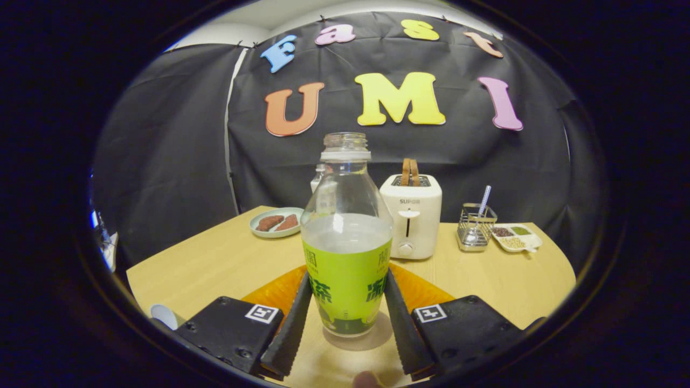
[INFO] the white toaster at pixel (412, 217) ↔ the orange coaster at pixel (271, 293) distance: 274 mm
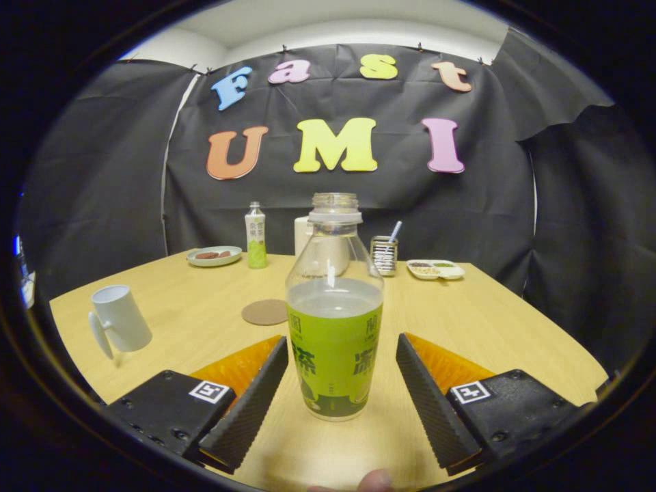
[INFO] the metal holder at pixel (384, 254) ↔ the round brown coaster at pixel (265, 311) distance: 371 mm
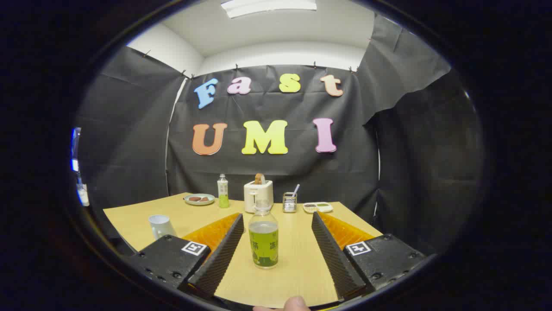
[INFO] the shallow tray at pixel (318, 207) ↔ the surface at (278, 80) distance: 1146 mm
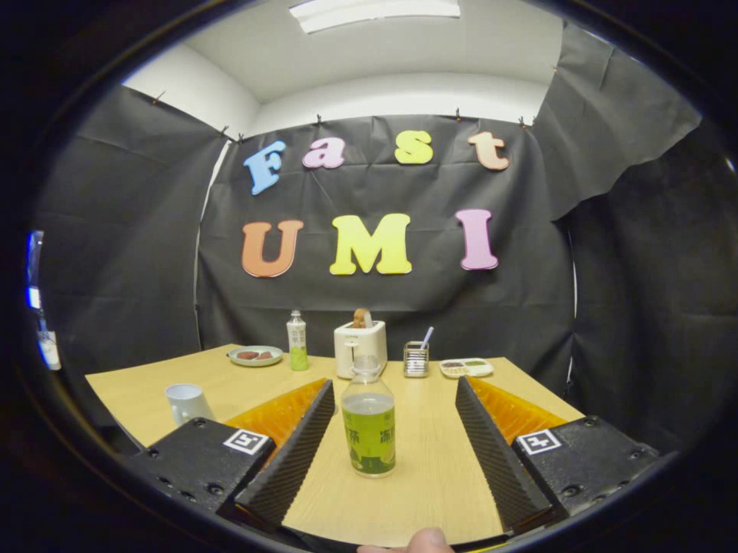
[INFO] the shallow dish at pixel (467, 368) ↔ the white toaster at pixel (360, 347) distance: 326 mm
